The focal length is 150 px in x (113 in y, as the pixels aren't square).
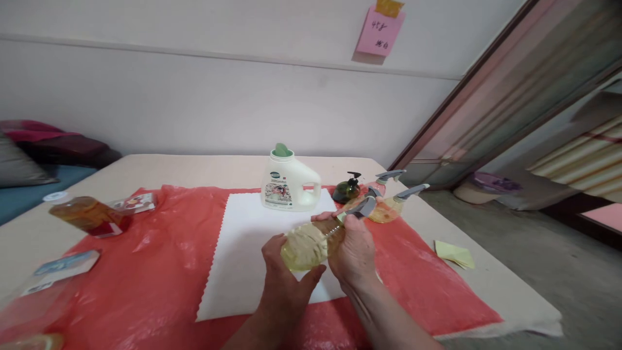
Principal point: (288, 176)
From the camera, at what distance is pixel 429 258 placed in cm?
40.5

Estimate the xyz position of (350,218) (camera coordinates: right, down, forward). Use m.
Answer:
(0.088, 0.080, 0.218)

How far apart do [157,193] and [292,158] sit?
48.8 cm

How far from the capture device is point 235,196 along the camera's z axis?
1.786ft

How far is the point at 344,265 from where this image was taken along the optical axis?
0.21 meters

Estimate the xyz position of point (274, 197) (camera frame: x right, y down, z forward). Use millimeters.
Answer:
(-41, 84, 454)

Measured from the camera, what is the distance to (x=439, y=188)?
143.2cm

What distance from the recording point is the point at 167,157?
0.64m

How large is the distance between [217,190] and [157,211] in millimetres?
179

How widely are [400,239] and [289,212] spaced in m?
0.34

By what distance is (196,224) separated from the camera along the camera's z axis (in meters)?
0.43

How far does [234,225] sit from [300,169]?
28.9 centimetres

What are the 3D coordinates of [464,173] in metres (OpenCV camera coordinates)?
(1.489, -0.027, 1.300)

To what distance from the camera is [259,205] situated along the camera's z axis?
51.5cm

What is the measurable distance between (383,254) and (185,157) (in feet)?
2.67

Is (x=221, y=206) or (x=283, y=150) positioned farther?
(x=221, y=206)

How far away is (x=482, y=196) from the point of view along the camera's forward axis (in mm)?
1236

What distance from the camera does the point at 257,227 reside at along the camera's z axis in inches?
17.52

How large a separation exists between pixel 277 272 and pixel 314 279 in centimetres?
6.0
